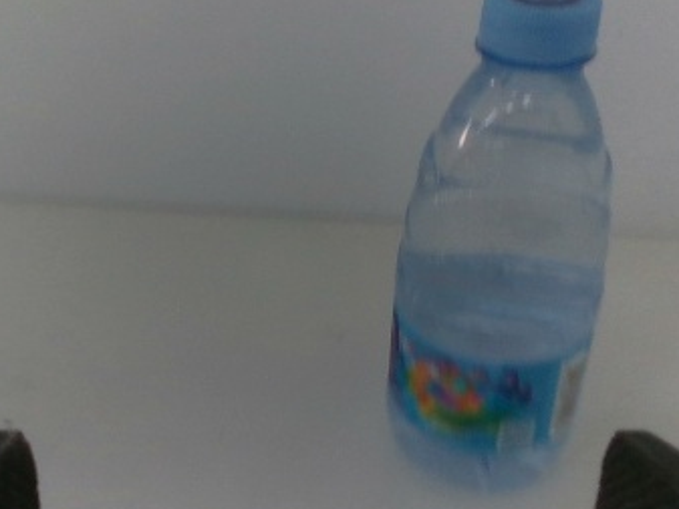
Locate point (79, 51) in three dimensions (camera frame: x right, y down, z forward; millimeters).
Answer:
(-127, -100, 437)

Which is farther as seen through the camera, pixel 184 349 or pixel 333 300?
pixel 333 300

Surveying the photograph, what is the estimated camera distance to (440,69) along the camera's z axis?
17.07 inches

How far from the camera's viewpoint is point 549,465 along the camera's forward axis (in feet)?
1.105

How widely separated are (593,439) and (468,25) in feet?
0.623

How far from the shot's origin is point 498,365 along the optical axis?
0.295 meters

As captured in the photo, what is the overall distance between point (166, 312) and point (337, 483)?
0.412 feet

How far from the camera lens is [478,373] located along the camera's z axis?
29.7 centimetres

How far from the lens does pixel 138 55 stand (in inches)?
17.16

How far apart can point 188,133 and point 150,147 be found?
0.023 m

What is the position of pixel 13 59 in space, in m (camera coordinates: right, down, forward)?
(-0.161, -0.097, 0.440)

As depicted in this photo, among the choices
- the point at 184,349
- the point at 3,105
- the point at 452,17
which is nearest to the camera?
the point at 184,349

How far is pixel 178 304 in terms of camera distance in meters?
0.414

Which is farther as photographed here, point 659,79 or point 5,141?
point 5,141

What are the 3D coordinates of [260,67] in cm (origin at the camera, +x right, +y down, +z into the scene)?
(-3.8, -9.0, 43.7)

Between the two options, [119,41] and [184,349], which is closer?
[184,349]

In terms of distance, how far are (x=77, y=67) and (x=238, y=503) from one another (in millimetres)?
238

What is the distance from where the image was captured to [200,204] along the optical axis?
0.484m

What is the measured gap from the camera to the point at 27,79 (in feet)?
1.465

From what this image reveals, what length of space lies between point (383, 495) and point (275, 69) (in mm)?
213

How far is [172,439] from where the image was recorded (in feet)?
1.124

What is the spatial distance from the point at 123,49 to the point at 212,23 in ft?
0.153

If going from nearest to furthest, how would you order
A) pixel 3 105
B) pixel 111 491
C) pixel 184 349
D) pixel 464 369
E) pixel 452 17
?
1. pixel 464 369
2. pixel 111 491
3. pixel 184 349
4. pixel 452 17
5. pixel 3 105
